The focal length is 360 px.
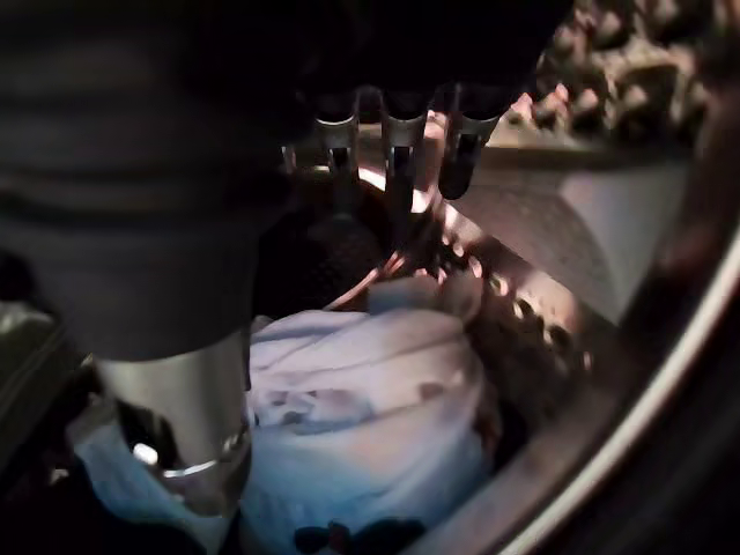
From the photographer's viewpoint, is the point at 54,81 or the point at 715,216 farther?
the point at 715,216

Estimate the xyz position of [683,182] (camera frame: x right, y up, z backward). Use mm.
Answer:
(105, 36, -115)

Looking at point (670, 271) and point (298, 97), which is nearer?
point (298, 97)

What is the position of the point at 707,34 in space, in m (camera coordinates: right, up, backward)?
(0.108, 0.080, -0.108)

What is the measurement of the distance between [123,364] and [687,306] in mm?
143

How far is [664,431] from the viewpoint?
9.6 centimetres

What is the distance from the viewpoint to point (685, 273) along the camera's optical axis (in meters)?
0.107

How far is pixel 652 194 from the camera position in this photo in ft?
0.395

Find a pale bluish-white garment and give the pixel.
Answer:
(370, 429)

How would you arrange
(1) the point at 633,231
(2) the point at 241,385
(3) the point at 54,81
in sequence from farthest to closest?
(1) the point at 633,231 > (2) the point at 241,385 > (3) the point at 54,81

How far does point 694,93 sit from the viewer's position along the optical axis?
11.3cm

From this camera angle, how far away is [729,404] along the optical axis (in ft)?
0.282

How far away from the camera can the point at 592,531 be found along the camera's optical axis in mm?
105

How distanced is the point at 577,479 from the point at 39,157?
14.0 cm

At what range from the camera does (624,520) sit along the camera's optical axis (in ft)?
0.324

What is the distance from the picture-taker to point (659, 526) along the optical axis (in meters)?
0.094

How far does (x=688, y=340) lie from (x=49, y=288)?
5.70 inches
